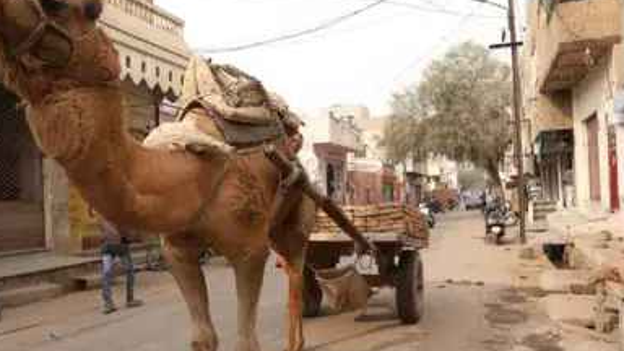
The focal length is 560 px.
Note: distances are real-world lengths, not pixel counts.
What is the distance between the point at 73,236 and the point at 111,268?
3.86 m

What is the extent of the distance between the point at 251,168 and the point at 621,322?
3.11m

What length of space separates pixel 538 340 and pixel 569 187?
1476 cm

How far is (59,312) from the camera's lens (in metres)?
7.80

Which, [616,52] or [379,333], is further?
[616,52]

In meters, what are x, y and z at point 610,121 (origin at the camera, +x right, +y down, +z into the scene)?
(6.31, -1.14, 12.12)

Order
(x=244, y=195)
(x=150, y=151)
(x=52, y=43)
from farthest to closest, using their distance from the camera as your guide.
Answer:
(x=244, y=195), (x=150, y=151), (x=52, y=43)

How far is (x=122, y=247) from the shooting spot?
824 cm

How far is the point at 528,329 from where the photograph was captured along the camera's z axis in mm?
6086

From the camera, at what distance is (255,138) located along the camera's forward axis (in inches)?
144

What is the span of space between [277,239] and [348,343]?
152 centimetres

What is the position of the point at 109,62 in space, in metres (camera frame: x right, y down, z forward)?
(-0.86, -0.48, 2.41)

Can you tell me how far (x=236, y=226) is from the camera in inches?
132

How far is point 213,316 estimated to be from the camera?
706 cm

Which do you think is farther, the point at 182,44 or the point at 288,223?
the point at 182,44

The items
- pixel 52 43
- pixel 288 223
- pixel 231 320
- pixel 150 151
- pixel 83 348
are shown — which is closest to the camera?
pixel 52 43

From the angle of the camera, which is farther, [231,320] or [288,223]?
[231,320]

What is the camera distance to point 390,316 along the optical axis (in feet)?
22.0

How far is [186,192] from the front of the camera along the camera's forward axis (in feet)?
9.51

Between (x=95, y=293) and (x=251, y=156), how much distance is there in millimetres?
7025

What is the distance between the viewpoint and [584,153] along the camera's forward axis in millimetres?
15952

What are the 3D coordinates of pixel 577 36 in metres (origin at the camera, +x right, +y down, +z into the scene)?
(5.33, -2.78, 11.52)

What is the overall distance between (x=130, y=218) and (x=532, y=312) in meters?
5.78
